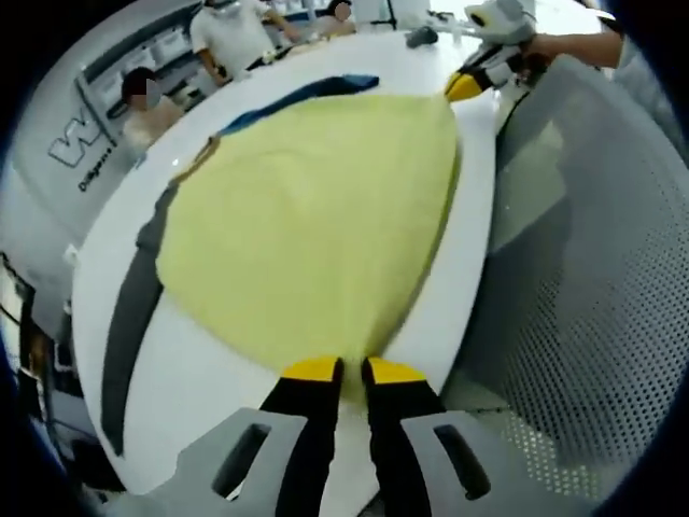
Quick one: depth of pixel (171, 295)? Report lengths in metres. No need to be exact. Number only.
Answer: 0.19
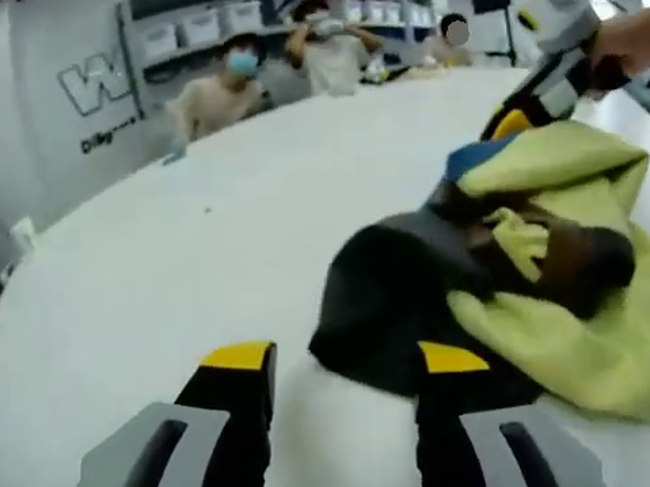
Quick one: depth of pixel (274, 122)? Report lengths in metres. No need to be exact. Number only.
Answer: 0.70
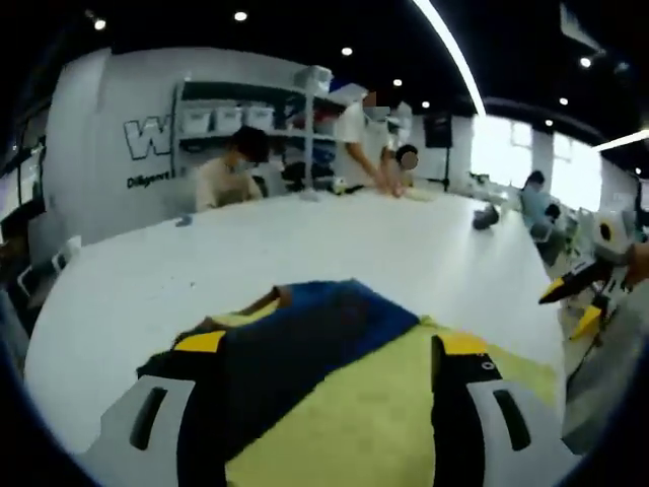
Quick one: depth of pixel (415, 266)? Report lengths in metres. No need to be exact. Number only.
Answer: 0.43
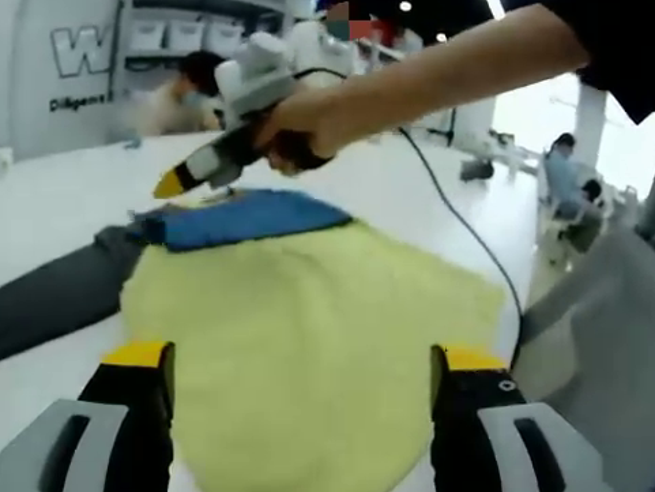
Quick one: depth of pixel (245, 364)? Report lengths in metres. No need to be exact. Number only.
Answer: 0.20
